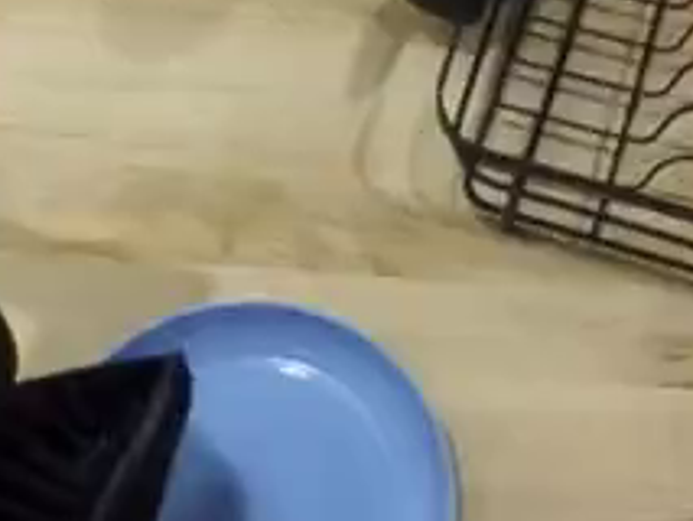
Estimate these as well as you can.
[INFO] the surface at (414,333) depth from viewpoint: 55.1 centimetres
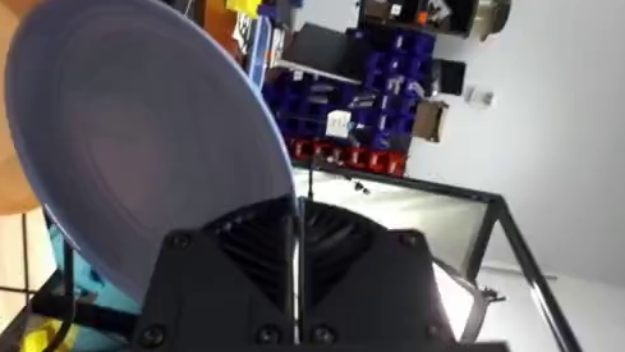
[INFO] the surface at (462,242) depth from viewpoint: 248.0 centimetres
